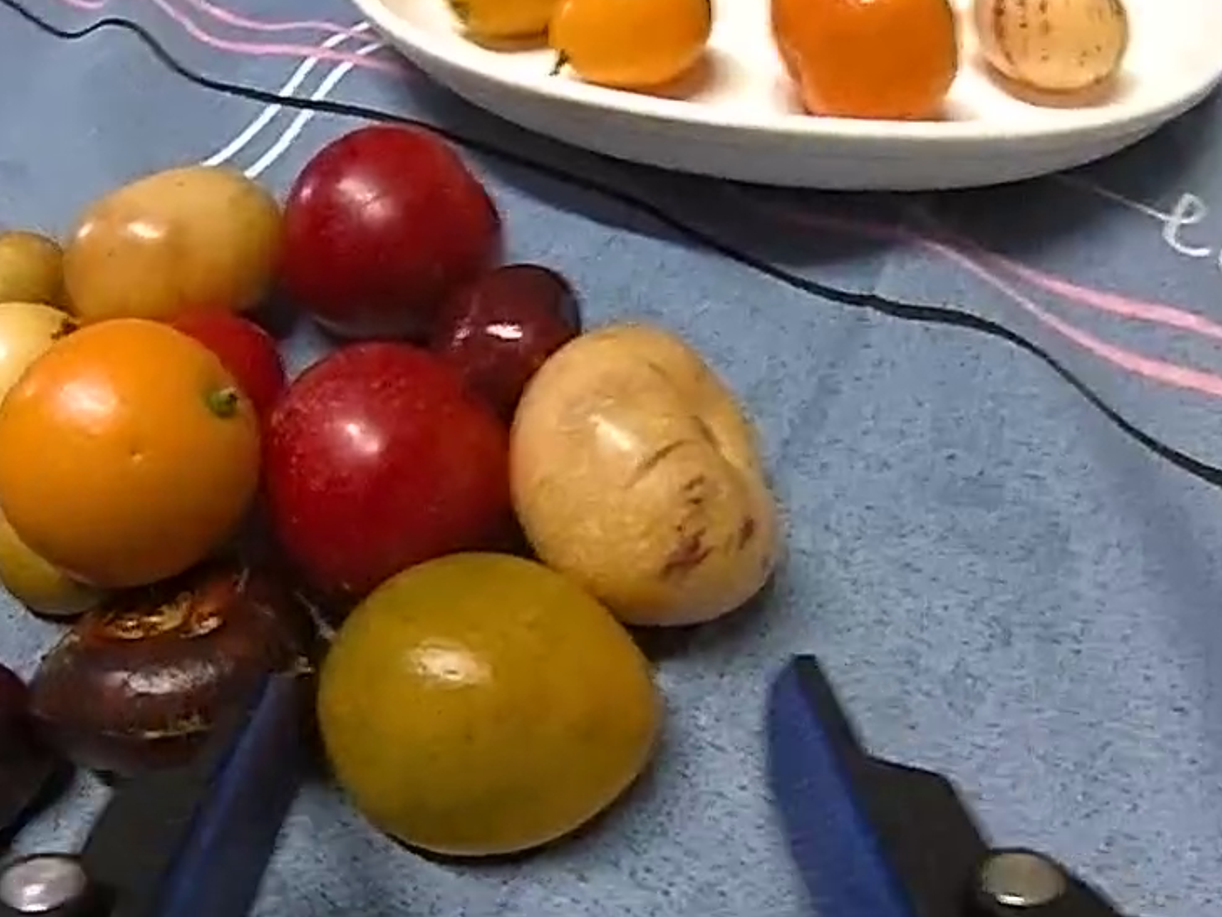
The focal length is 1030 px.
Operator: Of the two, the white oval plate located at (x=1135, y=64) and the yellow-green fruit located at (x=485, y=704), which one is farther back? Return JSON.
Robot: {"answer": "white oval plate"}
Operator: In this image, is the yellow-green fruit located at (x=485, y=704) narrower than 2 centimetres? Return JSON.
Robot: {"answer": false}
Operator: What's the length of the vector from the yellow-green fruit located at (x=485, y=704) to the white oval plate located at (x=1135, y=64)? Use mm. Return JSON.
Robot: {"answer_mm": 235}
